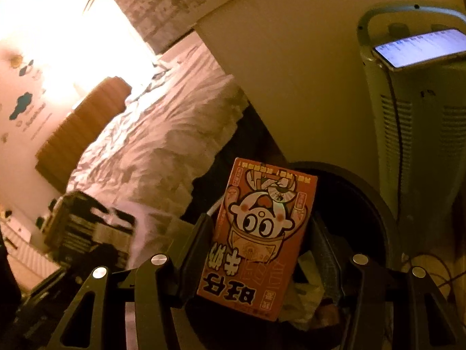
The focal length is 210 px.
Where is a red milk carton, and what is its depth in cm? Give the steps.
Position in the image: (259, 241)
Edge pixels: (214, 226), (299, 250)
Apparent size = sqrt((299 - 214)**2 + (250 - 226)**2) = 88 px
Physical size ~ 4.9 cm
Depth = focal length * physical size / apparent size = 210 * 4.9 / 88 = 11.7 cm
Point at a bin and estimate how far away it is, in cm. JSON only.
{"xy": [375, 200], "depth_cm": 20.6}
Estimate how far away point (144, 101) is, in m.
1.858
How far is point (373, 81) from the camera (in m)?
0.256
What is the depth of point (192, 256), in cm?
8.5
